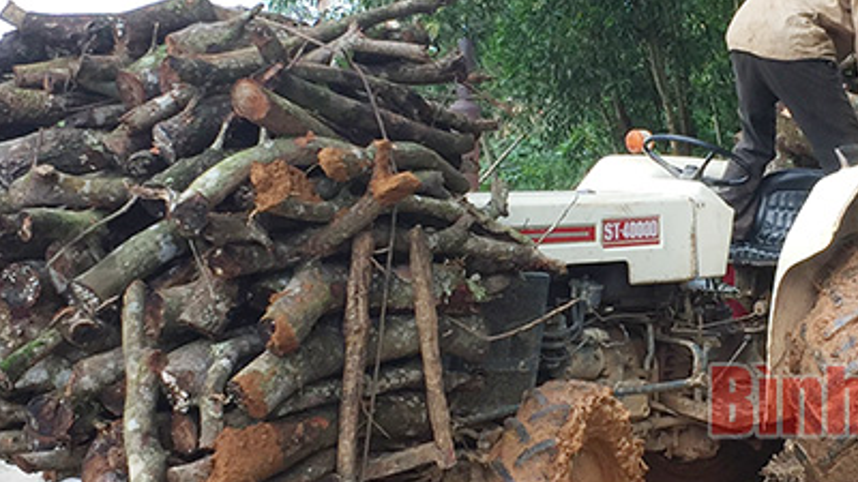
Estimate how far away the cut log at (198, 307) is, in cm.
467.6
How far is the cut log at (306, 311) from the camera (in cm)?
479.3
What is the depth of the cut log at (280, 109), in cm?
479.3
